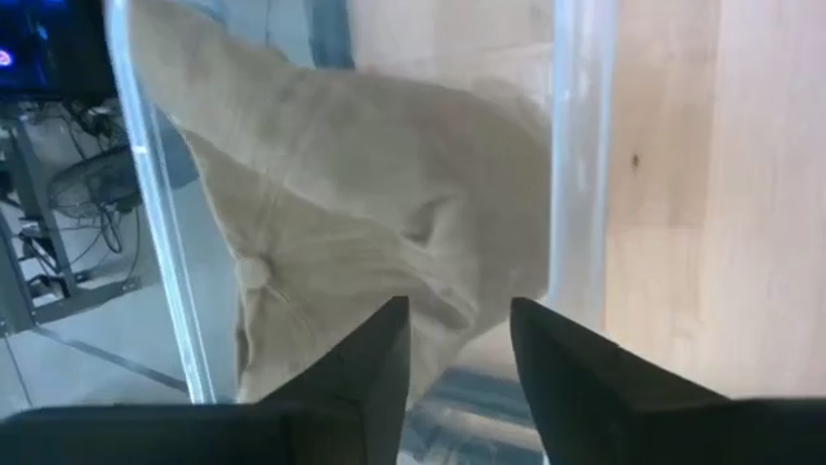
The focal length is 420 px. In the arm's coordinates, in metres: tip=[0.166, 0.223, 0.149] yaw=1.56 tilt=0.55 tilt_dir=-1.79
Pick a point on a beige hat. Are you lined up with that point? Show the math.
Beige hat: pixel (374, 173)
Where the gripper would land: (574, 212)
Offset right in the image ≈ -0.075 m
Offset up in the image ≈ 0.026 m
Image right, in the arm's axes = (cos(yaw), sin(yaw)) = (cos(1.56), sin(1.56)) = (0.011, 1.000)
Image up, in the arm's axes = (-sin(yaw), cos(yaw)) = (-1.000, 0.011)
Move = offset right × image right + offset up × image up = -0.075 × (0.011, 1.000) + 0.026 × (-1.000, 0.011) = (-0.027, -0.075) m
Target = tip + move = (0.166, 0.223) + (-0.027, -0.075) = (0.139, 0.148) m
Distance to move = √((-0.027)² + (-0.075)²) = 0.080 m
Lined up (within 0.02 m)? 0.080 ≥ 0.02, so no
